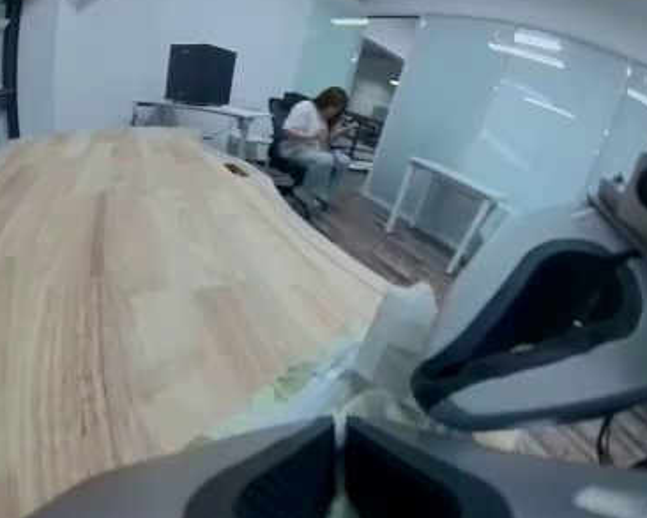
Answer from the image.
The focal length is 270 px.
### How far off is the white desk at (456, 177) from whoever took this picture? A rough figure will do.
208 cm.

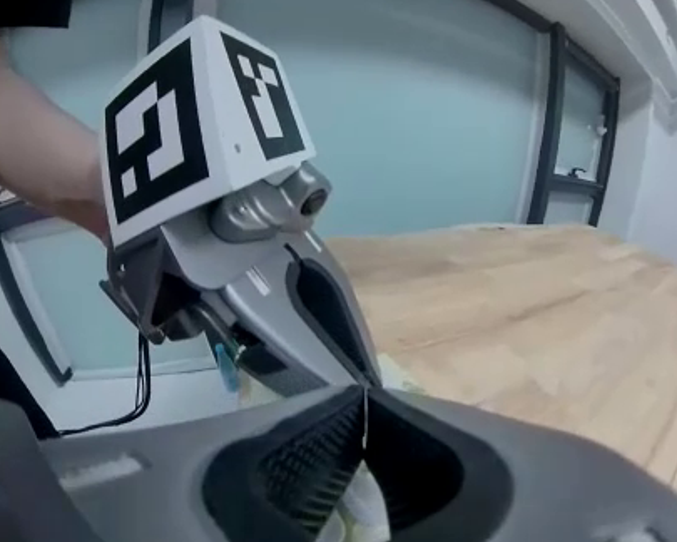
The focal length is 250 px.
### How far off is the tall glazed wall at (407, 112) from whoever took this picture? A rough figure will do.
89 cm.

